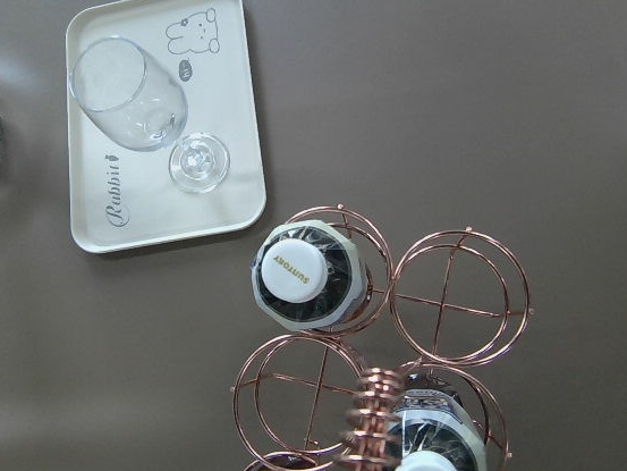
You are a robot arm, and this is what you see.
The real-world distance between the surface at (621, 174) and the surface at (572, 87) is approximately 10.0cm.
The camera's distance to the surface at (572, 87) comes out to 53.4cm.
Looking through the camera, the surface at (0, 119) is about 60.8cm away.
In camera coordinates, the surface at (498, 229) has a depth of 52.1cm.
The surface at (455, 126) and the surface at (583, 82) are 13.5cm apart.
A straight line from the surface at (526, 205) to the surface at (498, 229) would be 3.7cm long.
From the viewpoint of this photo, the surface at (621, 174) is 51.4cm away.
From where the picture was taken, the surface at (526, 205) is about 52.1cm away.
